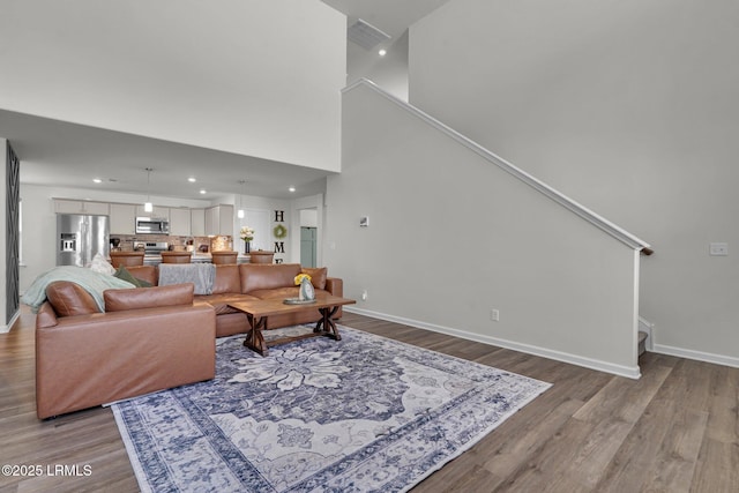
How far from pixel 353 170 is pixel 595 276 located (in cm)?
393

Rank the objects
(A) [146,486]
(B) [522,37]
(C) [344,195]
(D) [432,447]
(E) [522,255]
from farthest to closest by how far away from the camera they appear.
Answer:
(C) [344,195] → (B) [522,37] → (E) [522,255] → (D) [432,447] → (A) [146,486]

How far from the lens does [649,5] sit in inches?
149

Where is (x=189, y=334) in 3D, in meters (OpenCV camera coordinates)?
(-1.37, 0.67, 2.63)

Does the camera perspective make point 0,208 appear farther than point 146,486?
Yes

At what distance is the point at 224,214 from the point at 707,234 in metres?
9.00

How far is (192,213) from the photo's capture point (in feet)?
30.7

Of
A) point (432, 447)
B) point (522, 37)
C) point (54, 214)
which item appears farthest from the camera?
point (54, 214)

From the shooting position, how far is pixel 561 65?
4.48 meters

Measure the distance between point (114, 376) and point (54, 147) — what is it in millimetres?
4089

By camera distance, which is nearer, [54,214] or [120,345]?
[120,345]

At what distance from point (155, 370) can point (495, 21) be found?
6.23 meters

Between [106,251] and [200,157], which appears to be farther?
[106,251]

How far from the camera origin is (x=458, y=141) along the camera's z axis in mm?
4289

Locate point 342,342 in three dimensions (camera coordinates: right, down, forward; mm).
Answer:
(-311, 1100, 3961)

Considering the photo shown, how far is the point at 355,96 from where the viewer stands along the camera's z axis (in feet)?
19.4

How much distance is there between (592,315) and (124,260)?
6222 millimetres

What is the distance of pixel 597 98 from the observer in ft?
13.5

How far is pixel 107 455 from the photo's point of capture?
1.83m

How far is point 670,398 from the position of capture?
2609 millimetres

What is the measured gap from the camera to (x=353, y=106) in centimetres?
594

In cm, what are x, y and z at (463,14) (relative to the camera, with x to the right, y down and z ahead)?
(157, -387, 575)

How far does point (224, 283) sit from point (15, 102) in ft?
9.33
